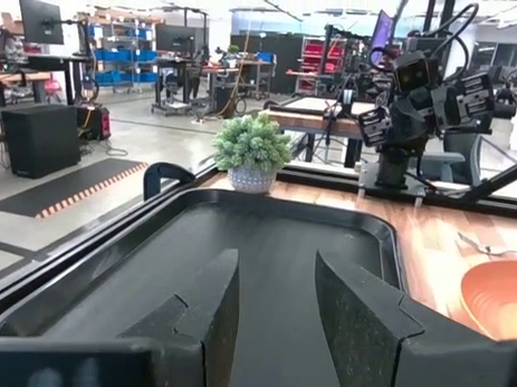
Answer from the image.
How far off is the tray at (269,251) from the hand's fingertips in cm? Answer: 39.8 centimeters.
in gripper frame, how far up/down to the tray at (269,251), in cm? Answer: Down: 17.9 centimeters.
